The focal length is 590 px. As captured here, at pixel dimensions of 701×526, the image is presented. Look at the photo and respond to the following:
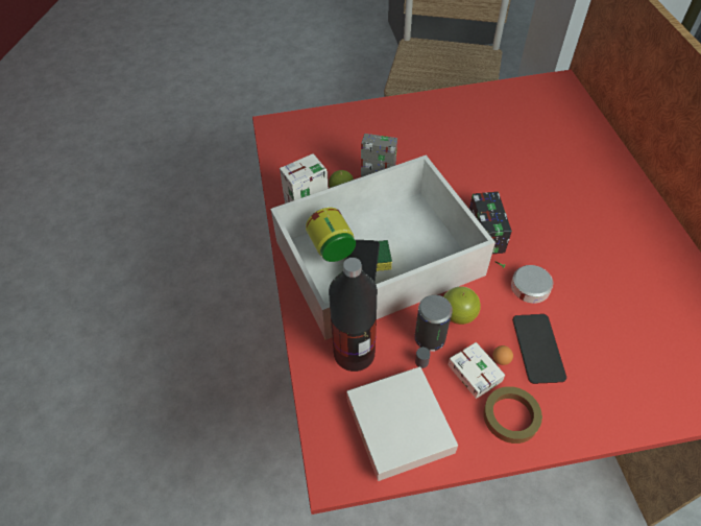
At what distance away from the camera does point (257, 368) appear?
85.14 inches

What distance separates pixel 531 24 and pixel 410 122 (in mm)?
975

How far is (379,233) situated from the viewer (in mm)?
1447

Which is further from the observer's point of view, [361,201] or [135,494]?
[135,494]

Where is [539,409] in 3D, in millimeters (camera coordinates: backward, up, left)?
(-1150, -280, -362)

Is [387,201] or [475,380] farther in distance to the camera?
[387,201]

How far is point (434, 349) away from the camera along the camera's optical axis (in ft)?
4.078

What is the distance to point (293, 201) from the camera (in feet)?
4.447

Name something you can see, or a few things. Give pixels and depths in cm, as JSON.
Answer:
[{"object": "jar", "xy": [331, 234], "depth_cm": 129.1}, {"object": "box", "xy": [492, 218], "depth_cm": 136.5}, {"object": "can", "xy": [433, 323], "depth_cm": 116.0}]

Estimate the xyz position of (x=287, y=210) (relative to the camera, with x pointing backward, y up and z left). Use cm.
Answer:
(-135.6, 12.1, 14.5)

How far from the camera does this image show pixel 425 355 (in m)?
1.205

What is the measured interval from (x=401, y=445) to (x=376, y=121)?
95.7 cm

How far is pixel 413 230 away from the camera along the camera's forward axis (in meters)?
1.451

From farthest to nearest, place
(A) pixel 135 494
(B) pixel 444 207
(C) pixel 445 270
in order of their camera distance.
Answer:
(A) pixel 135 494 > (B) pixel 444 207 > (C) pixel 445 270

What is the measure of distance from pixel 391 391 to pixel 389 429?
7.6cm

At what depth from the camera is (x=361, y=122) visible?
1.699 m

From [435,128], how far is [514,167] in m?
0.250

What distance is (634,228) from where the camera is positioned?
1447mm
